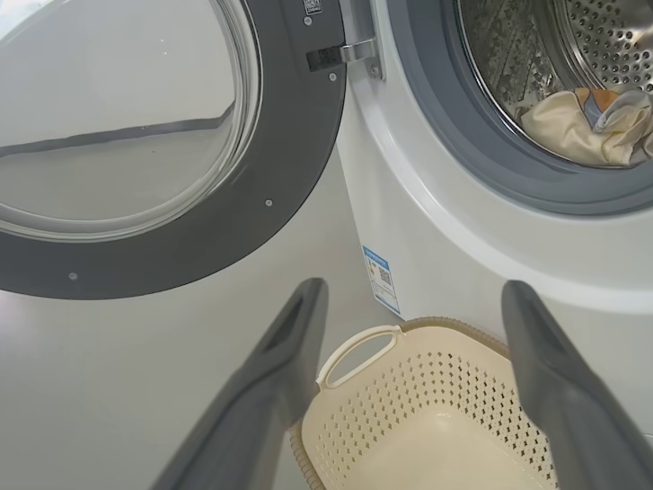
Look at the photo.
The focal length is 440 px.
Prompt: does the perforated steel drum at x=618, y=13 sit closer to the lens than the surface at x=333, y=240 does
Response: yes

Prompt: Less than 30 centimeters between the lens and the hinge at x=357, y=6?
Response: no

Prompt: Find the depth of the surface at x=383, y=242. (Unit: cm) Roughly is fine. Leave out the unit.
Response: 59

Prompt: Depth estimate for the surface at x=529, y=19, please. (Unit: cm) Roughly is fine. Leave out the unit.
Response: 52

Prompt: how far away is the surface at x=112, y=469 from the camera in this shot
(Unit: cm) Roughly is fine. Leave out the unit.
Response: 59

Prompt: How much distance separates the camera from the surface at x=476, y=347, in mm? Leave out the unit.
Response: 461

